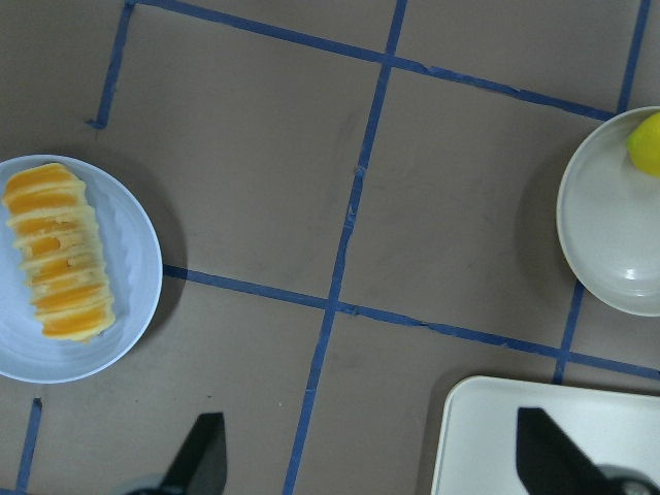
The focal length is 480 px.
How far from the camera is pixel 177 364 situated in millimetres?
455

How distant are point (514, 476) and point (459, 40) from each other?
43.4 centimetres

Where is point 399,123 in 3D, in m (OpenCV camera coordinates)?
(0.065, -0.119, 0.460)

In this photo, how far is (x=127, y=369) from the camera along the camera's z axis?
1.484 ft

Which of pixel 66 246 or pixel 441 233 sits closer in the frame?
pixel 66 246

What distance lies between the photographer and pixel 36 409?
0.448 m

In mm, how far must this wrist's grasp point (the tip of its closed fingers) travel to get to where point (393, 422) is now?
334

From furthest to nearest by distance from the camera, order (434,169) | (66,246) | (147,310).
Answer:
(434,169)
(147,310)
(66,246)

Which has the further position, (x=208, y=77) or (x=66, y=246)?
(x=208, y=77)

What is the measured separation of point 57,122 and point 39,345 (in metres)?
0.207

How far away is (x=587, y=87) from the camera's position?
47.1cm

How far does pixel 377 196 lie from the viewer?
46.1 cm

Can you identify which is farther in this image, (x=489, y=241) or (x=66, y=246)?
(x=489, y=241)

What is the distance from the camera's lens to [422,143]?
46.2cm

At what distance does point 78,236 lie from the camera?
408 mm

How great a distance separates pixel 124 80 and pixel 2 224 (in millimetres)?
171

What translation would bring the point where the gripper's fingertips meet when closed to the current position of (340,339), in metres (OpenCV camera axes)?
(-0.003, 0.032, 0.304)

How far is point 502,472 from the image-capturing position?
47.9cm

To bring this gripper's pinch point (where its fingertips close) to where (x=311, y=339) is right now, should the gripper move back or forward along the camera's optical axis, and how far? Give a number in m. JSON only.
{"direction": "forward", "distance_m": 0.302}

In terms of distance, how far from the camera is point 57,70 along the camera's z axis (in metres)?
0.437

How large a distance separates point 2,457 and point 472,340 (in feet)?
1.515

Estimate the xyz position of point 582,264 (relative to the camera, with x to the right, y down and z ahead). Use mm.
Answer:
(243, 16, 466)

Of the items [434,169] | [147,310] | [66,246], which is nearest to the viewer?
[66,246]

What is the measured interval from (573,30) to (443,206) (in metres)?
0.216

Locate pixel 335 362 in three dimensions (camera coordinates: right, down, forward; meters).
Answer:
(0.003, 0.111, 0.464)

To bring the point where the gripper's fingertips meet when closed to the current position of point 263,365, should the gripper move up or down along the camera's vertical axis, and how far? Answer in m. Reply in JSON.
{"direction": "down", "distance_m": 0.056}

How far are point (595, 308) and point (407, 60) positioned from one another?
12.14 inches
